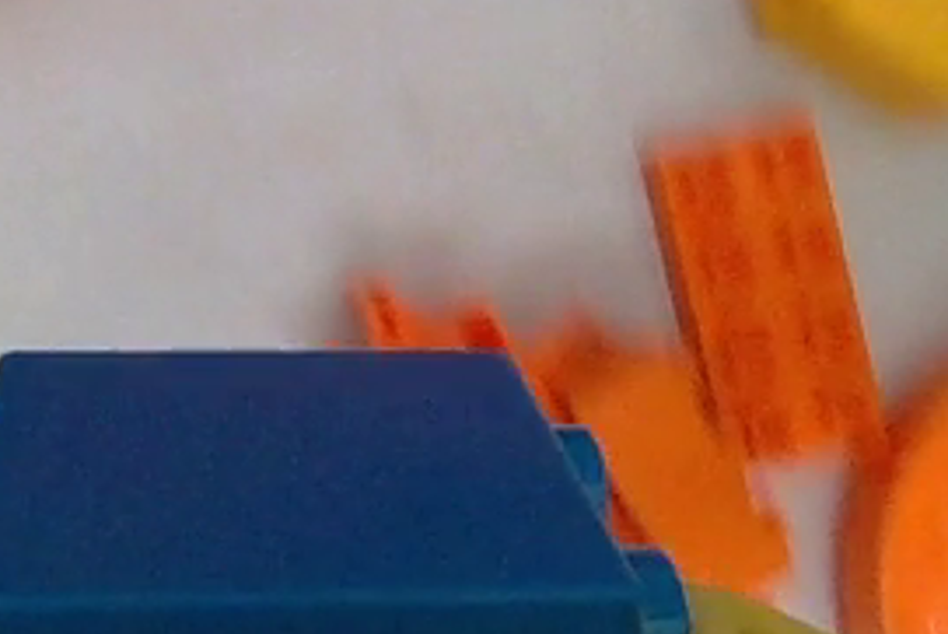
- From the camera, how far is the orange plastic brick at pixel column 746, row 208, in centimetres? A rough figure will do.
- Roughly 25cm from the viewpoint.
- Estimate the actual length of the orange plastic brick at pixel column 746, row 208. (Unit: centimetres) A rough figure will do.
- Best guess, 6cm.
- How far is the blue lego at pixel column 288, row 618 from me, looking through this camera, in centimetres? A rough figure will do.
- Looks like 7cm.
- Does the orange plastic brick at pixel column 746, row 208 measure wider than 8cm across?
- No
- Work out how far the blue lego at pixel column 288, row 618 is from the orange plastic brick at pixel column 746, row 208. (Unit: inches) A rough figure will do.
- It's about 8in.
